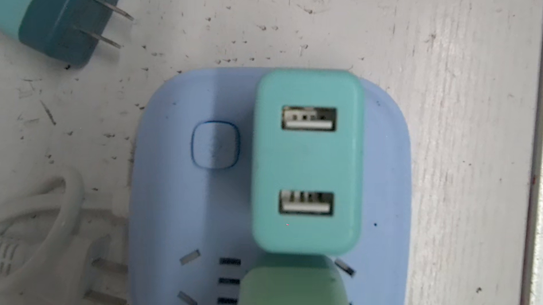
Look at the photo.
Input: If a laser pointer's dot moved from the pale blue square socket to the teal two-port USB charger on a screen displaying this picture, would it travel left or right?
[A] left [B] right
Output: B
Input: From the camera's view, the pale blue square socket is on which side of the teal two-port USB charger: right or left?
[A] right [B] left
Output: B
